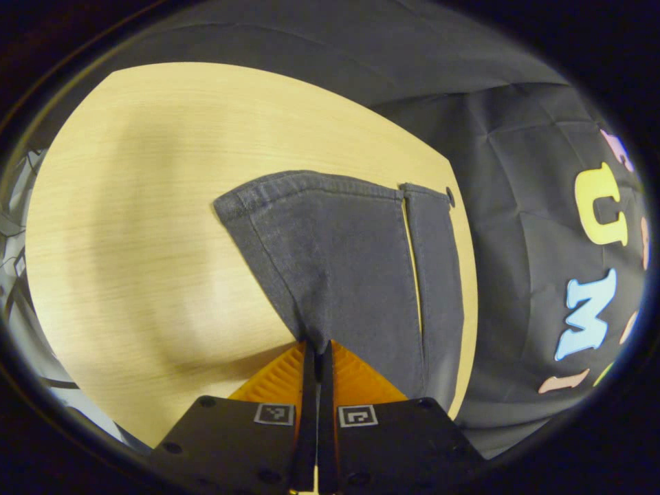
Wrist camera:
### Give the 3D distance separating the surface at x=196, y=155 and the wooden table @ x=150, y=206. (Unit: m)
0.054

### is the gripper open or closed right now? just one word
closed

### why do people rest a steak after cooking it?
so it keeps its juices

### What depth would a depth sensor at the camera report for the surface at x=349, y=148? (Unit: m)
0.237

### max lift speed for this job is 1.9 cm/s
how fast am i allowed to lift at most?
the max lift speed is 1.9 cm/s.

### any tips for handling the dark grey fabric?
pinch an edge and lift slowly

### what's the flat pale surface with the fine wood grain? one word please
table

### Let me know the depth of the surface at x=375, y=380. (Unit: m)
0.094

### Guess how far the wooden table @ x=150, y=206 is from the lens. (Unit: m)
0.101

